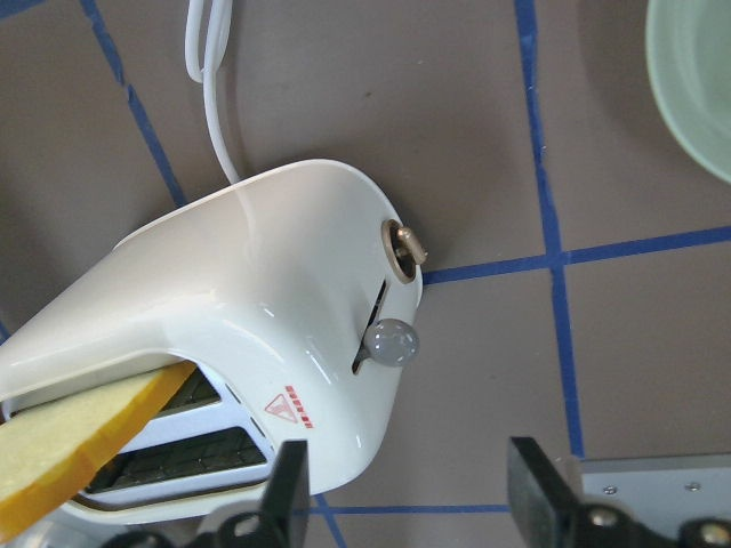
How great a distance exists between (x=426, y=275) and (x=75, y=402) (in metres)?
0.22

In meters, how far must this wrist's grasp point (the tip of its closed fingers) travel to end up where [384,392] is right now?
0.10

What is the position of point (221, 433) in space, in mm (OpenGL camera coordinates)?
(-76, -82, -267)

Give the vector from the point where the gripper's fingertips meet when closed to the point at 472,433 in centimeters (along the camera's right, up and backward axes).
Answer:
(7.2, -7.5, -27.7)

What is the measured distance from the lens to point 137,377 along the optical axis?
0.24m

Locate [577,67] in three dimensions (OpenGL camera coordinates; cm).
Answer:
(11.0, 10.9, -28.2)

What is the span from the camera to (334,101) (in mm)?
317

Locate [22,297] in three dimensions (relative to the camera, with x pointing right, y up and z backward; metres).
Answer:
(-0.309, -0.024, -0.464)

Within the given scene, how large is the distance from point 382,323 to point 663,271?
0.650ft

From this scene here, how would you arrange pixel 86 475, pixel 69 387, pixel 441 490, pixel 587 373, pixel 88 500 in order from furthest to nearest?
pixel 441 490 > pixel 587 373 > pixel 88 500 > pixel 69 387 > pixel 86 475

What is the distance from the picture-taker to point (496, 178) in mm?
323

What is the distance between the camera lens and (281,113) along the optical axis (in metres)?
0.33

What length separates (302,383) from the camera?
223 mm

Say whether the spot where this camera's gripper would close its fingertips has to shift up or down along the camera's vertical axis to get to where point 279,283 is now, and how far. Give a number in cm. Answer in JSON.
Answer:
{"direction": "up", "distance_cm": 5.4}

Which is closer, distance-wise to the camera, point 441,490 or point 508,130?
point 508,130

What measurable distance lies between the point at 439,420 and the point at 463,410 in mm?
24

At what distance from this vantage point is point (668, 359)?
0.36 m

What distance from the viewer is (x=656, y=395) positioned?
1.253 ft

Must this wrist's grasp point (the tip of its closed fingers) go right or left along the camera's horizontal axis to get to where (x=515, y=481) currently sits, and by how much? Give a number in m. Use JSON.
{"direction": "right", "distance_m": 0.029}

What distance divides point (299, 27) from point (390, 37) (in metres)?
0.05

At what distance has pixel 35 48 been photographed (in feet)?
1.11

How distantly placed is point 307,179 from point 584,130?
0.527ft

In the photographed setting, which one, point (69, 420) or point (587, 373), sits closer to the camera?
point (69, 420)

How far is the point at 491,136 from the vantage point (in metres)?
0.31

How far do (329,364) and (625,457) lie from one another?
0.31 metres

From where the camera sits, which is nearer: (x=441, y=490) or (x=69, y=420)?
(x=69, y=420)

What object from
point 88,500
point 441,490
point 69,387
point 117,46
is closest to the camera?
point 69,387
